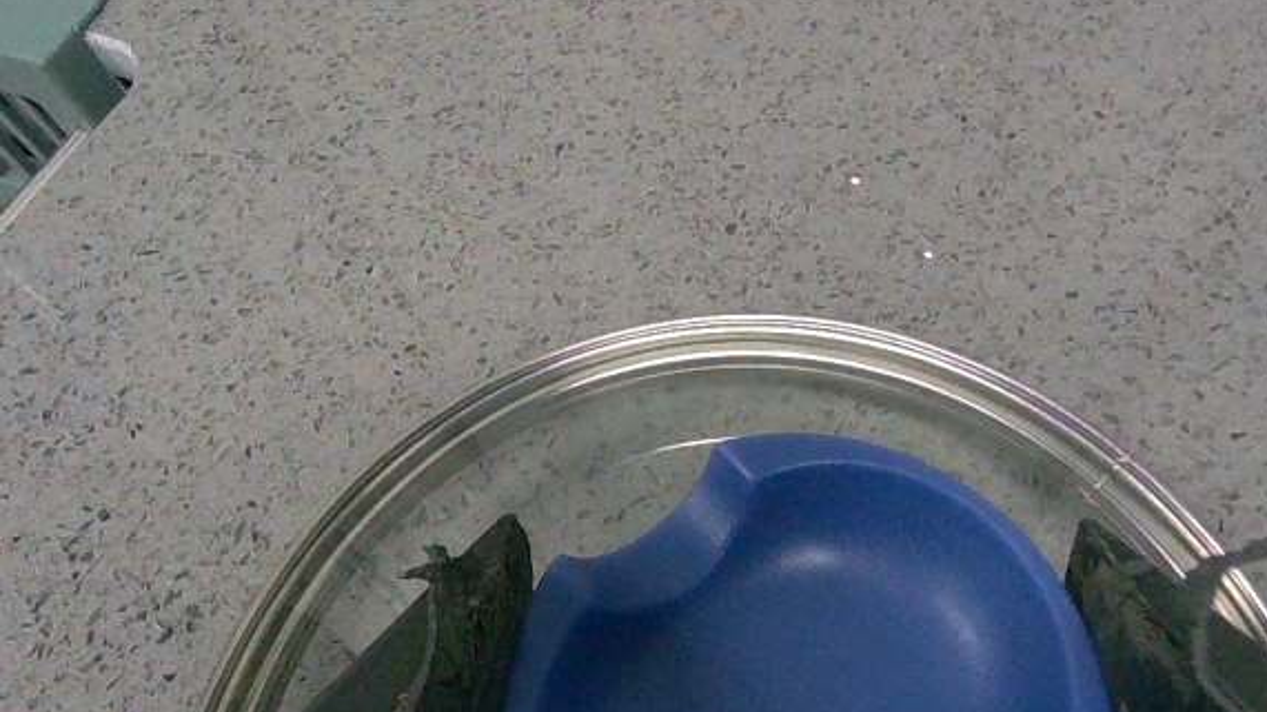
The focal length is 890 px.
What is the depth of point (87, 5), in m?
0.25
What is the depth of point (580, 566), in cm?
9.2
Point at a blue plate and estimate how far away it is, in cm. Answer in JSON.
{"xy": [822, 697], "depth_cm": 9.2}
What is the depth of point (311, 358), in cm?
19.0
